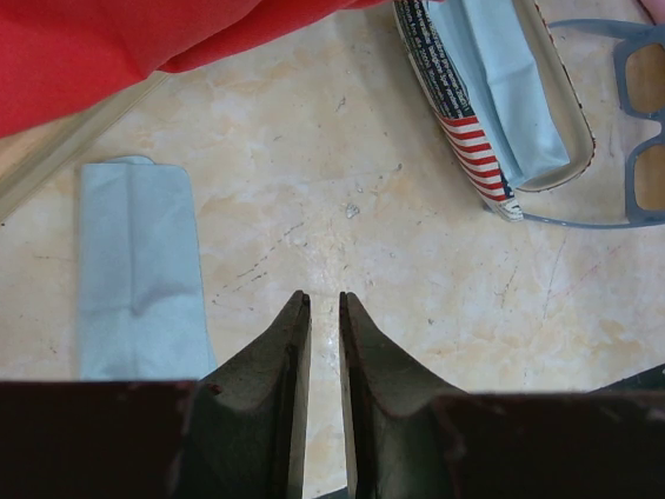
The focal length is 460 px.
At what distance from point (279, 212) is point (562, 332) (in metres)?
0.233

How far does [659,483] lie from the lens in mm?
30

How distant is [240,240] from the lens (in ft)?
0.836

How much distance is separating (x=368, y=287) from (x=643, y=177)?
0.858 feet

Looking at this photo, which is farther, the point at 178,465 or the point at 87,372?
the point at 87,372

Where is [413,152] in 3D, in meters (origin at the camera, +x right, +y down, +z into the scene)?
(0.052, -0.063, 0.298)

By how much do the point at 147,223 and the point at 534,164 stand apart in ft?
0.774

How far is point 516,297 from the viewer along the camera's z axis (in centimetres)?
32.9

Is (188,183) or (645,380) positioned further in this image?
(645,380)

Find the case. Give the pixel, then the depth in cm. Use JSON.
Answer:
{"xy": [493, 80], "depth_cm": 28.4}

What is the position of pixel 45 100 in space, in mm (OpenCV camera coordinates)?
(-109, -56, 170)

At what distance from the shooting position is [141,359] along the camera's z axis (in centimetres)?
23.3

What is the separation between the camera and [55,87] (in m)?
0.170

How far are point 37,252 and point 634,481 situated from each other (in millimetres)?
248

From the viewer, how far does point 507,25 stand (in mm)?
284

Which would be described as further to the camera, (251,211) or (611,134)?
(611,134)

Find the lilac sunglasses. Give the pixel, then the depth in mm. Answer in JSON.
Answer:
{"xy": [650, 78], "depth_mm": 378}

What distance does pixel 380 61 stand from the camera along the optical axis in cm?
29.0

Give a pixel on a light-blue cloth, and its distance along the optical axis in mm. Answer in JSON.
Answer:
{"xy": [134, 268], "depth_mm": 230}

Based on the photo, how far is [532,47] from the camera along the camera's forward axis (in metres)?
0.286
